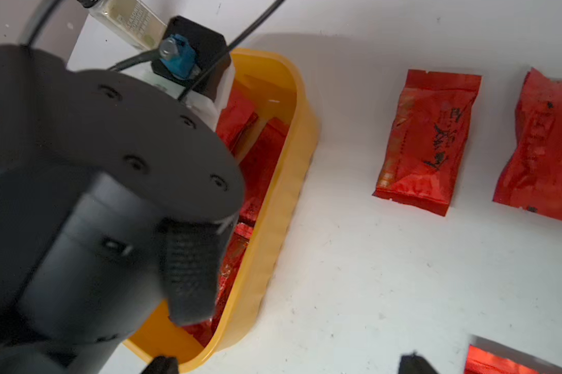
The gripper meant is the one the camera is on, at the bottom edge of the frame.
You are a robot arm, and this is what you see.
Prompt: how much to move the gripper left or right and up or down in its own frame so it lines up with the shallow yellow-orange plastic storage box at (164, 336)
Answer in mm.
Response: 100 left; 150 down

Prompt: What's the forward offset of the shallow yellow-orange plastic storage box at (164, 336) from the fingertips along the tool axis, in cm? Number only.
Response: 13.6

